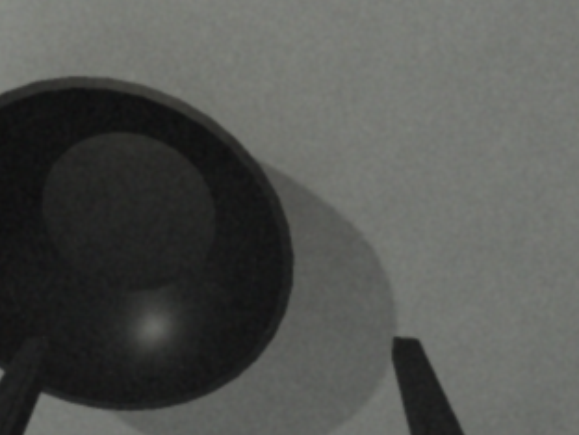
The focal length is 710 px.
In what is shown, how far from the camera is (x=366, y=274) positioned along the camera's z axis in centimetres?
24.1

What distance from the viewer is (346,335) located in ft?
0.826

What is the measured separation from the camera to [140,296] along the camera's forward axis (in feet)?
0.792

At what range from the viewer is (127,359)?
0.235m

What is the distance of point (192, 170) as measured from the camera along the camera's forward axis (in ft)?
0.726

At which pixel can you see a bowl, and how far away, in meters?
(106, 240), 0.234 meters
